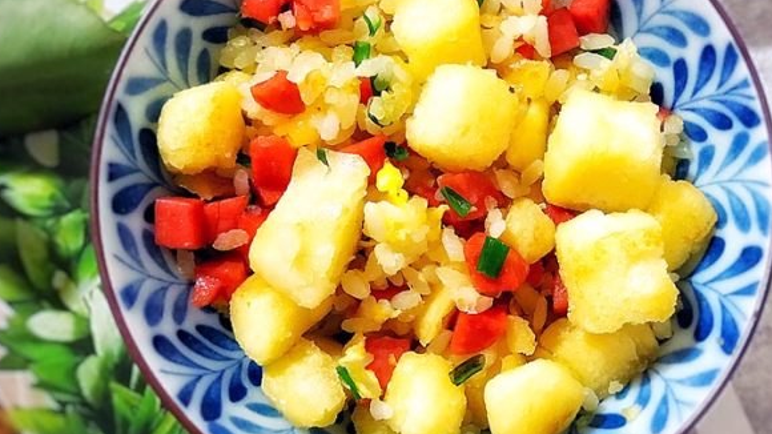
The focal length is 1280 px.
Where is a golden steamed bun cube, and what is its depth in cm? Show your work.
Location: (313, 228)
Edge pixels: (285, 294), (342, 155)
Span in pixels = √((342 − 285)² + (294 − 155)²) = 150 px
Physical span ≈ 3.5 cm
Depth = focal length × physical span / span in pixels = 1280 × 3.5 / 150 = 29.9 cm
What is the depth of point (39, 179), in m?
0.351
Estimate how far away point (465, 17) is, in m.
0.307
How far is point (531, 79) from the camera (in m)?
0.318
